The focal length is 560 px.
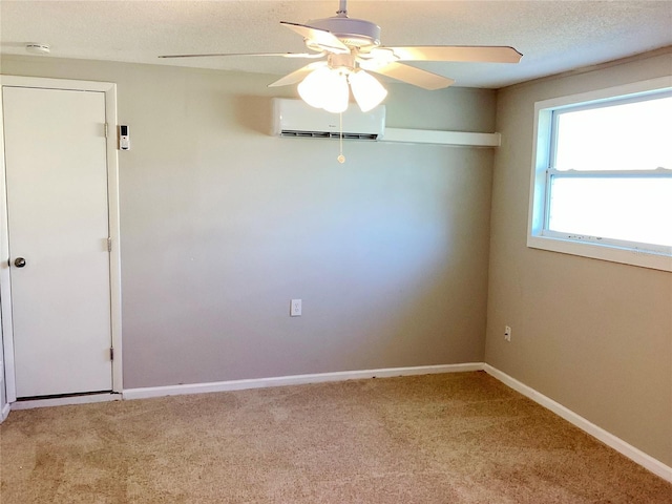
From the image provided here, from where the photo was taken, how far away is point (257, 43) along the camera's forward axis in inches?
110

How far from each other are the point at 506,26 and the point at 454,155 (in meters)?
1.76

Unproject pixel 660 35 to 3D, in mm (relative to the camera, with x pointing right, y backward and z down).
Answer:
(1487, -2543, -992)

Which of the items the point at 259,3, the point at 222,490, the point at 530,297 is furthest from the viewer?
the point at 530,297

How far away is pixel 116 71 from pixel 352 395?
259 centimetres

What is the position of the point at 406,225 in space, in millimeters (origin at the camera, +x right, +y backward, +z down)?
(524, -4105, -198)

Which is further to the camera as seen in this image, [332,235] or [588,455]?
[332,235]

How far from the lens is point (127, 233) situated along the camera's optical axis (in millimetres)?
3559

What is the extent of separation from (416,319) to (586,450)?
4.89ft

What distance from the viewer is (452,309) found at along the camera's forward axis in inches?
169

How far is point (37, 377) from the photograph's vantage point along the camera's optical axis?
3.52 m

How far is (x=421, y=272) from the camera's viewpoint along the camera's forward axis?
4180 mm

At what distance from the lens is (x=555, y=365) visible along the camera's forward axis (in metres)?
3.60

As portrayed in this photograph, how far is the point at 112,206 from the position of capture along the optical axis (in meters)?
3.51

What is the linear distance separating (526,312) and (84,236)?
9.79ft

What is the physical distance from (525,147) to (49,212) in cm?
313

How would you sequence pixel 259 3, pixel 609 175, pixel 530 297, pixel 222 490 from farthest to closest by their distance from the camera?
pixel 530 297 → pixel 609 175 → pixel 222 490 → pixel 259 3

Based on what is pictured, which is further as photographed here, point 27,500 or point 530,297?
point 530,297

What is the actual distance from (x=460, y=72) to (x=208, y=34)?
1625 mm

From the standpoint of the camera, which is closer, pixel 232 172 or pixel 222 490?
pixel 222 490

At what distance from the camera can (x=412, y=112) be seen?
4004 millimetres

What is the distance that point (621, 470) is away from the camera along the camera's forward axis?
9.50ft

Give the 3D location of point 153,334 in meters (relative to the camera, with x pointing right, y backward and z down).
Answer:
(-1.21, -3.70, 0.55)
